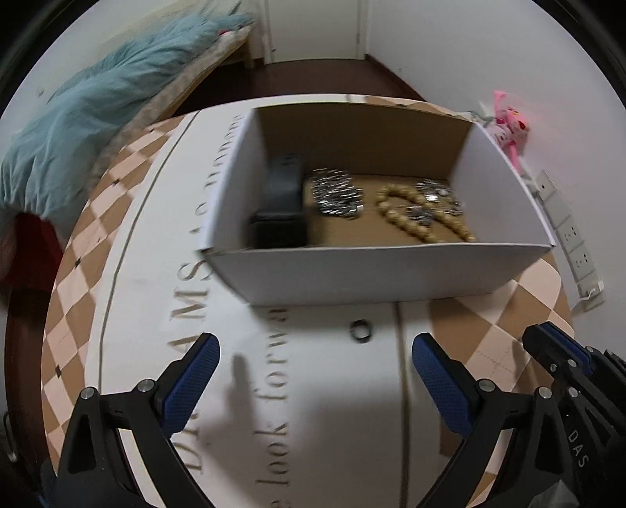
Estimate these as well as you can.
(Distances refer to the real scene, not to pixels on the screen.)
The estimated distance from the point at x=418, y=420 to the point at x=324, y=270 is 0.109 m.
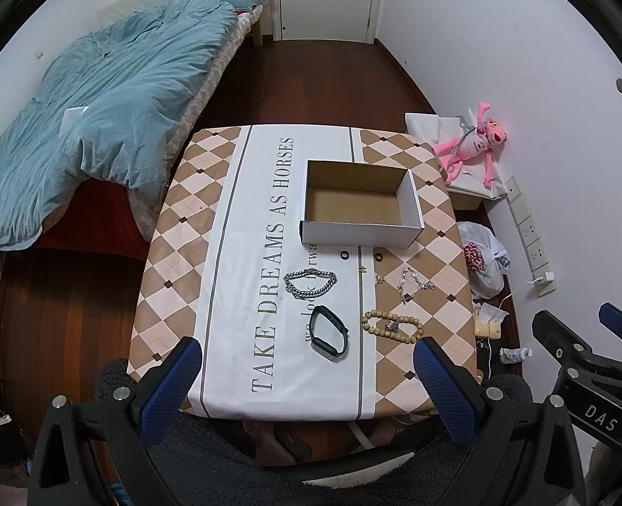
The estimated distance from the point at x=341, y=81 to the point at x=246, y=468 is 1.880 m.
